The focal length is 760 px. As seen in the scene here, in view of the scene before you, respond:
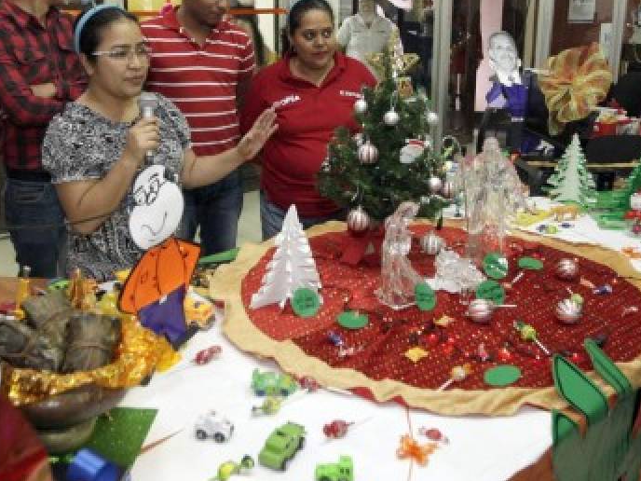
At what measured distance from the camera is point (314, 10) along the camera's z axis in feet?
7.70

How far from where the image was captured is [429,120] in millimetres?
1933

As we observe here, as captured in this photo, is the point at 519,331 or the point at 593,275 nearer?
the point at 519,331

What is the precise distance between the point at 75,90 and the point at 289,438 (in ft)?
5.74

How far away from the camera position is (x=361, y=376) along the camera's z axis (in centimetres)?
146

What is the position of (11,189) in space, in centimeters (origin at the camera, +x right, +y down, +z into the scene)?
(-100, -17, 248)

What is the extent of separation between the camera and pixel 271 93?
8.09 ft

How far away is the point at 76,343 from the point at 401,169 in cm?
102

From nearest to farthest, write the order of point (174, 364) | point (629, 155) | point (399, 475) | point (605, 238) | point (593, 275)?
point (399, 475) → point (174, 364) → point (593, 275) → point (605, 238) → point (629, 155)

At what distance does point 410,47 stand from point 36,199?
354cm

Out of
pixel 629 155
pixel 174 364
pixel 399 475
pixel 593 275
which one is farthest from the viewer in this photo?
pixel 629 155

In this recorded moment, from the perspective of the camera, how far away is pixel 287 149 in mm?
2401

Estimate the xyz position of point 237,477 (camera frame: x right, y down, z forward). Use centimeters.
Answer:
(-13, 36, 117)

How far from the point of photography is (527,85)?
364cm

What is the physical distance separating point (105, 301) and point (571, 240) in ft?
4.83

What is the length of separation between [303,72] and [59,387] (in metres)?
1.63

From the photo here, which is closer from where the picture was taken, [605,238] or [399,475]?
[399,475]

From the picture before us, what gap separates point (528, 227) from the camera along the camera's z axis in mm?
2486

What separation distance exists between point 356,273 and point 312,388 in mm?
619

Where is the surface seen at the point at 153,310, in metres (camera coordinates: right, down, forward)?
(-0.33, 0.14, 1.52)

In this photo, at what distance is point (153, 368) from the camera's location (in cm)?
112

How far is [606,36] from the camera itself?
7.38 m

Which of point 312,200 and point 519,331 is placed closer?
point 519,331
